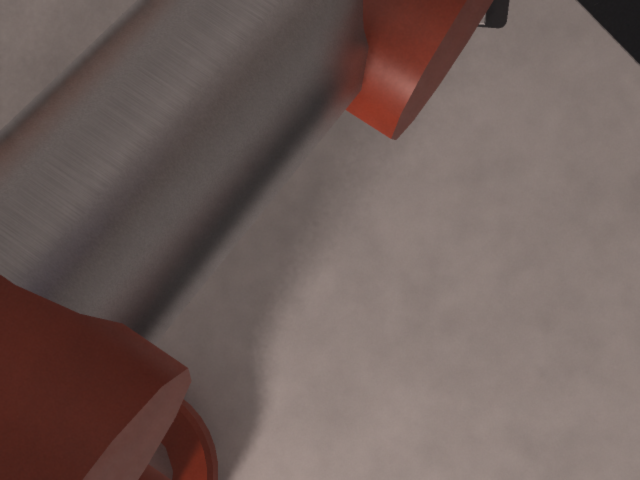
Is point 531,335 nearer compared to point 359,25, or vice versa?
point 359,25

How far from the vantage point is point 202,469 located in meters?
0.727

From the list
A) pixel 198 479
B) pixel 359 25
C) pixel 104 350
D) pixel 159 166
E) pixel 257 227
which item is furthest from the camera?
pixel 257 227

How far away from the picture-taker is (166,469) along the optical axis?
708 mm

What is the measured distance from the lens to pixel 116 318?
0.286 meters

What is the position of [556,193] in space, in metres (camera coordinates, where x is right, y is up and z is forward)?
(0.186, 0.037, 0.777)

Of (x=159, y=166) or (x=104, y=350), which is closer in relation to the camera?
(x=104, y=350)

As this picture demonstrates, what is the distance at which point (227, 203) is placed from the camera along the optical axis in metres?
0.313

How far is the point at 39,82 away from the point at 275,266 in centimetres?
24.5

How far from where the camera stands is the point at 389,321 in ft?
2.525

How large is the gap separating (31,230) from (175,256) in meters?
0.045

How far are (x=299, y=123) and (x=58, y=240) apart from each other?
0.096 metres

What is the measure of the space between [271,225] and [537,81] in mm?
241

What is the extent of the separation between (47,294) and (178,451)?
0.479 meters

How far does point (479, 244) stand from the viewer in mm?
774

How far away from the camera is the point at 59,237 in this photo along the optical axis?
276mm

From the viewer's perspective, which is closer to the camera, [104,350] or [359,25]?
[104,350]

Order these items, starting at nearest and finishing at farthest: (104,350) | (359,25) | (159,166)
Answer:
(104,350), (159,166), (359,25)

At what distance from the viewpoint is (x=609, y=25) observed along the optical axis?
1519 mm

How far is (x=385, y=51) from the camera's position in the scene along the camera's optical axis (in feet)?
1.160

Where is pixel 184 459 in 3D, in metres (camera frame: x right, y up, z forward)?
(-0.100, -0.162, 0.728)

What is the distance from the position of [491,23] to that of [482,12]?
15.3 centimetres

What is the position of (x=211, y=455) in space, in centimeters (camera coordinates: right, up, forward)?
(-8.1, -16.0, 73.4)
